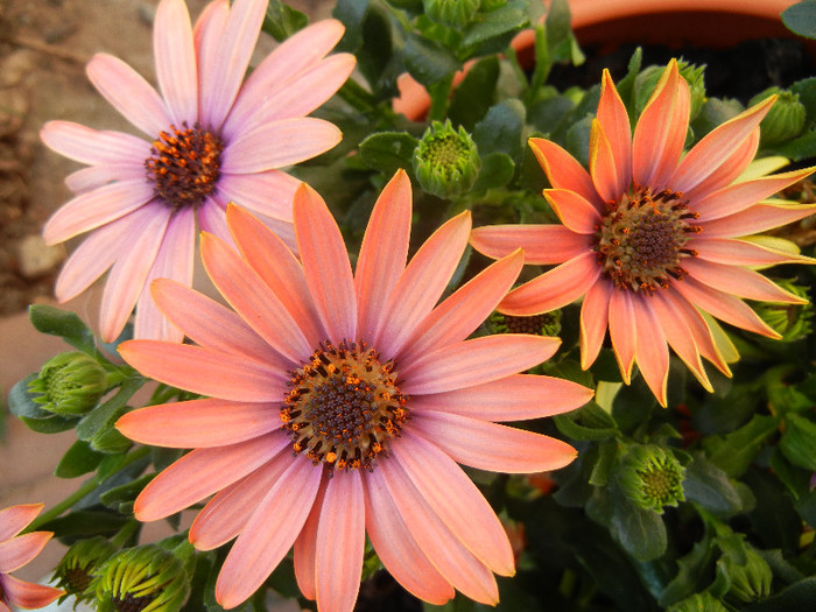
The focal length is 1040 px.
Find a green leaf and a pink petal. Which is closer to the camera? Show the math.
Green leaf: pixel (63, 326), depth ≈ 17.2 cm
Pink petal: pixel (508, 398), depth ≈ 13.9 cm
Depths: 13.9 < 17.2
Closer: pink petal
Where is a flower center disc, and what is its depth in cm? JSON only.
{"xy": [344, 406], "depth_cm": 15.7}
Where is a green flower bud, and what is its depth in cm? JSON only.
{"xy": [141, 581], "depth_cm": 15.4}
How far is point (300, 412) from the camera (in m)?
0.156
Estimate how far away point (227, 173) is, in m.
0.164
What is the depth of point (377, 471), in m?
0.151
